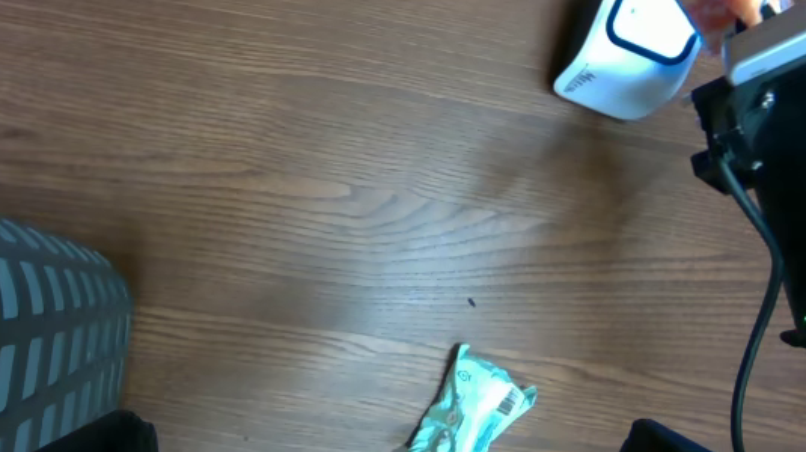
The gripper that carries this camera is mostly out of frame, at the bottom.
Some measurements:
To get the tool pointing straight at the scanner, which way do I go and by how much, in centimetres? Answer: 18.9 right / 5.4 up
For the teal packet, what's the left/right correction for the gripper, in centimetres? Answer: 6.4 right
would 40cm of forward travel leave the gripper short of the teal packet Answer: No
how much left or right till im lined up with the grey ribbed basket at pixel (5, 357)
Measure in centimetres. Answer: 14.4 left
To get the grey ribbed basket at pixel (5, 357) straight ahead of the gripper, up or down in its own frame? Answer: down
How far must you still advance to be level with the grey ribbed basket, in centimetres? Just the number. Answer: 8.0
